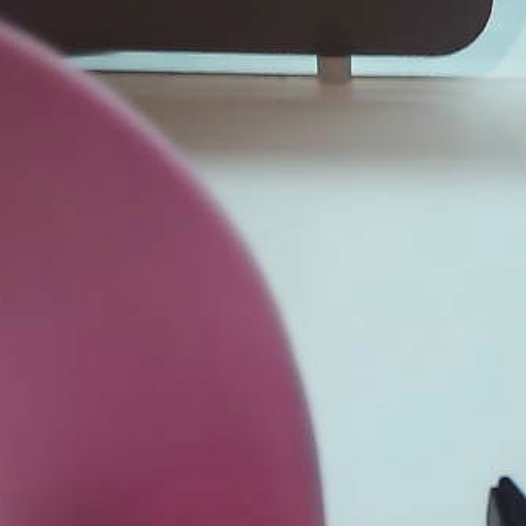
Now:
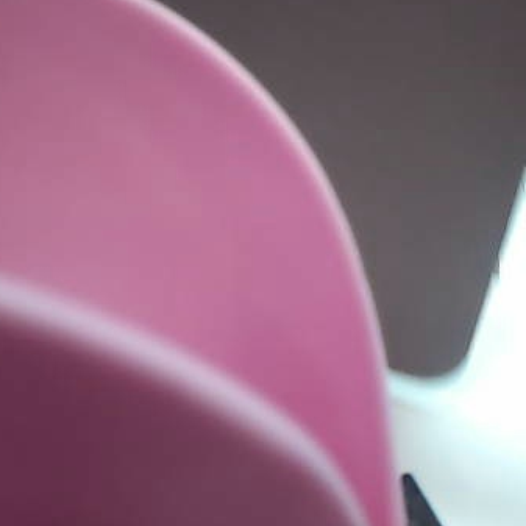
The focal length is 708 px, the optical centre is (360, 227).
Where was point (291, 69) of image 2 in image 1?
out of view
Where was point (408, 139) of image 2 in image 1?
out of view
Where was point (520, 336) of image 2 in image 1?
out of view
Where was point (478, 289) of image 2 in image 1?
out of view
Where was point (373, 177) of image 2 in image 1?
out of view
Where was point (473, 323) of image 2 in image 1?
out of view
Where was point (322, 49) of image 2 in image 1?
out of view
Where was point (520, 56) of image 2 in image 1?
out of view
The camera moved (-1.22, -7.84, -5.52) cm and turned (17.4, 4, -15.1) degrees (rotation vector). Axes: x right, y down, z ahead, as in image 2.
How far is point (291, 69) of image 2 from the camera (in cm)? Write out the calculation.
Match in image 1: out of view, so can't triangulate
Depth ≈ 47.4 cm
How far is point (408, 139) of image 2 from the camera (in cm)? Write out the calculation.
Match in image 1: out of view, so can't triangulate
Depth ≈ 48.2 cm
